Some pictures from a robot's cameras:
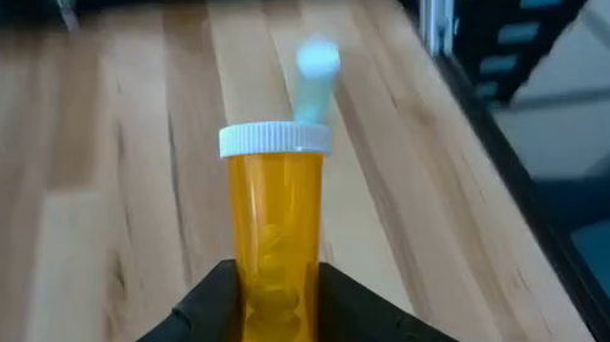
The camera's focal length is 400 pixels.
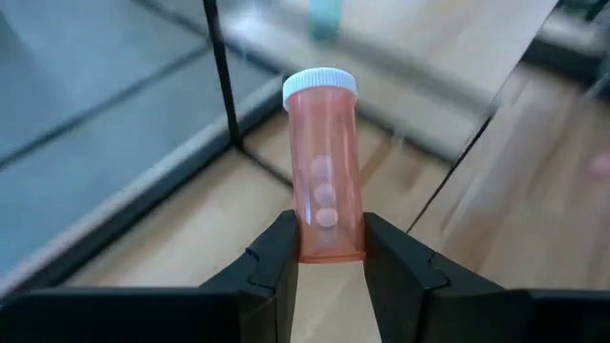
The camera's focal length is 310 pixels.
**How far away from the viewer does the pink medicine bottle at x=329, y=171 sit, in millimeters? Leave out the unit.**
101

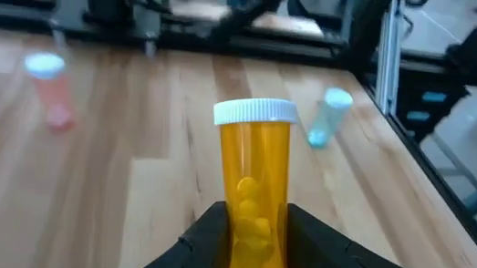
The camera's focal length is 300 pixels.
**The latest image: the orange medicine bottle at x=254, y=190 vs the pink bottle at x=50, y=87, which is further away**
pink bottle

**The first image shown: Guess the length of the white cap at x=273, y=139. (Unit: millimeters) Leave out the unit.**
26

